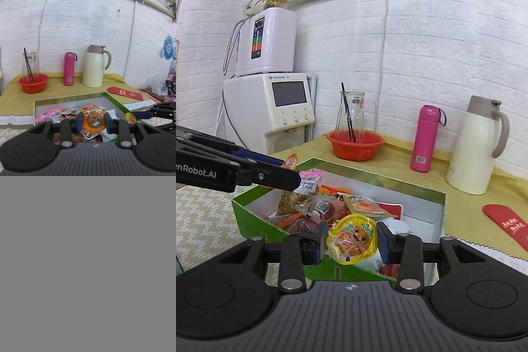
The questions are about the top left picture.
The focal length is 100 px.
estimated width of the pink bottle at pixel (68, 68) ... 6.3 cm
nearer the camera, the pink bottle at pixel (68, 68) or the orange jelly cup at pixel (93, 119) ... The orange jelly cup
